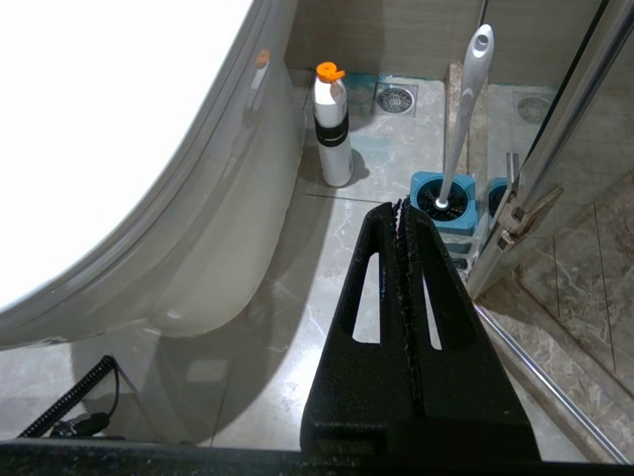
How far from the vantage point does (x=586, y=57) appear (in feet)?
0.90

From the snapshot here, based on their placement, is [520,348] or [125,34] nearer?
[125,34]

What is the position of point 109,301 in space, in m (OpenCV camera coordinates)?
(-0.182, 0.056, 0.391)

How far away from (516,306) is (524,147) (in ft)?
1.03

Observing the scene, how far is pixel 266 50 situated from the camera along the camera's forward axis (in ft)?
1.63

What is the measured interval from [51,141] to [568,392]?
2.266 ft

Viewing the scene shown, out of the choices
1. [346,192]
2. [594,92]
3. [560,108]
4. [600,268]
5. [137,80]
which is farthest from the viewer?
[346,192]

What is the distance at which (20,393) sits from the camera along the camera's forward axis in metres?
0.75

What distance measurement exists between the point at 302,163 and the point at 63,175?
1.822 feet

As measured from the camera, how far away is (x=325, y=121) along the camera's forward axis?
0.68m

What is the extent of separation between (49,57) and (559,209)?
534 mm

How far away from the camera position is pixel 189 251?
47.0 centimetres

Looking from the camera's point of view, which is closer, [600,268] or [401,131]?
[600,268]

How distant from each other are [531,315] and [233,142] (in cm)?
51.5

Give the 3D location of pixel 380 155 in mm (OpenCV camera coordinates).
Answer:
(131, -169, 866)

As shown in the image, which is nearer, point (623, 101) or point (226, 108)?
point (623, 101)

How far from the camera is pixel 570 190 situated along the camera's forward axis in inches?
15.52

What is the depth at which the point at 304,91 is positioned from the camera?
0.95 metres

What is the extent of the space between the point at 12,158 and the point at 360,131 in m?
0.65

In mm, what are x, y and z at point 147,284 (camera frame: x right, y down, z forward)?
(-163, 45, 427)

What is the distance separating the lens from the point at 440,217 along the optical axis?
606mm

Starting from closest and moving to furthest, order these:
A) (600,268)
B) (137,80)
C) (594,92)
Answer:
(594,92) < (137,80) < (600,268)

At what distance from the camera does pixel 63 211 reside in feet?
1.15
